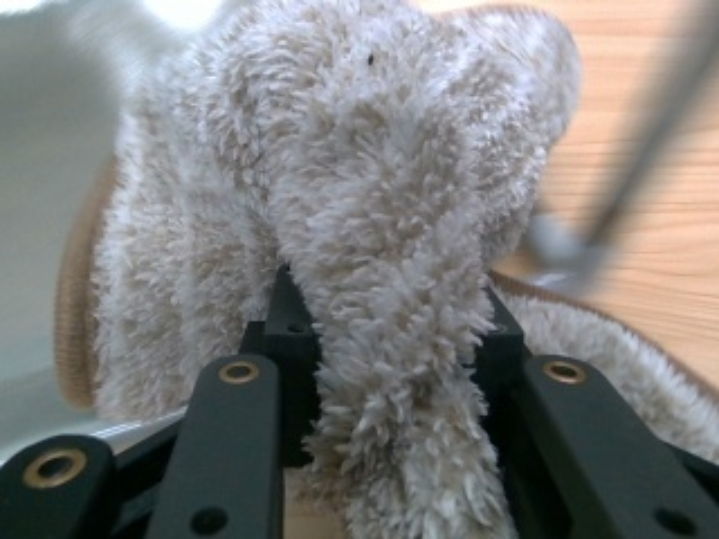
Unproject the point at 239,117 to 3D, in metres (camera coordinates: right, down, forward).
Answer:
(-0.024, -0.030, 0.095)

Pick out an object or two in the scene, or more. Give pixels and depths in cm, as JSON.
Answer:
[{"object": "fluffy beige towel", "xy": [365, 225], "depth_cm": 8.1}]

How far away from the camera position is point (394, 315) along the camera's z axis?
7.7cm

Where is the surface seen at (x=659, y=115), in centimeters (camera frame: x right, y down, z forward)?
(11.5, -5.9, 19.3)

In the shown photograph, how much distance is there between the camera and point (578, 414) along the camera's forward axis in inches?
2.52

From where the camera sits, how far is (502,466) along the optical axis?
2.98 inches

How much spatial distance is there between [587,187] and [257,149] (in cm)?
12.7

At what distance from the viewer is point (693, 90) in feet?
0.662

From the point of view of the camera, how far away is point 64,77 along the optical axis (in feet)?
0.743

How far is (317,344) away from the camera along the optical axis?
78 millimetres

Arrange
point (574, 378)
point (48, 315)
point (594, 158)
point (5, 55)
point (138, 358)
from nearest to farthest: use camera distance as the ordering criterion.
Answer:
point (574, 378) → point (138, 358) → point (48, 315) → point (594, 158) → point (5, 55)

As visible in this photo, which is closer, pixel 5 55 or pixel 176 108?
pixel 176 108

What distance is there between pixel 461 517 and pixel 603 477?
2.3 centimetres

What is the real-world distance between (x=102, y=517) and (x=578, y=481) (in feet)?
0.175

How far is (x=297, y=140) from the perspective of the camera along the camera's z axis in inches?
3.52

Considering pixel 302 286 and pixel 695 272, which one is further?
pixel 695 272

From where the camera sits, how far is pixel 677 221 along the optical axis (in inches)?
6.43

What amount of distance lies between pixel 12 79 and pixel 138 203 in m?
0.189
